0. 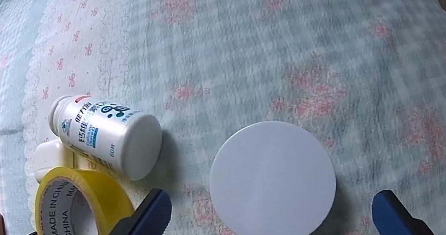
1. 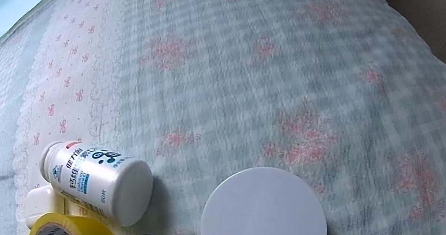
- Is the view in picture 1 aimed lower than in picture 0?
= no
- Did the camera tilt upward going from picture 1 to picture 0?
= no
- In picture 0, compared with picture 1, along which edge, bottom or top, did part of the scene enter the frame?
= bottom
